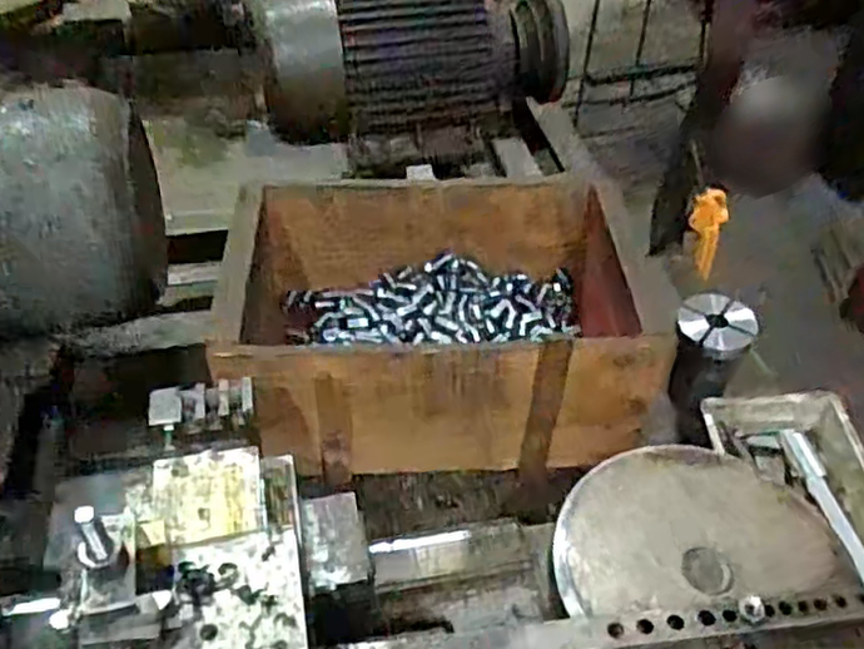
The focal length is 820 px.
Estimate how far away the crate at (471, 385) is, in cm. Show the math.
Edges: (207, 340), (673, 331)
Real size ~ 42.6 cm
Size in the image = sqrt((673 - 207)**2 + (340 - 331)**2) = 466 px
Distance from the camera = focal length * real size / size in the image = 820 * 42.6 / 466 = 75.0 cm
